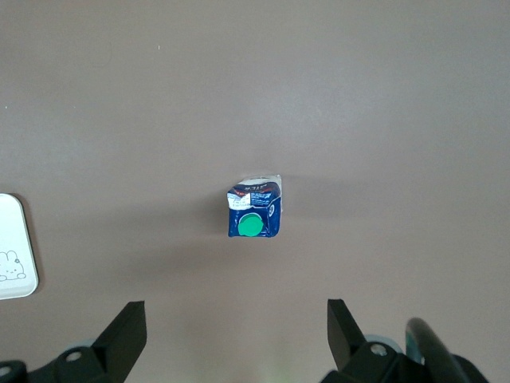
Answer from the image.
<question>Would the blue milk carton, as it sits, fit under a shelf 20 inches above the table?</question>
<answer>Yes</answer>
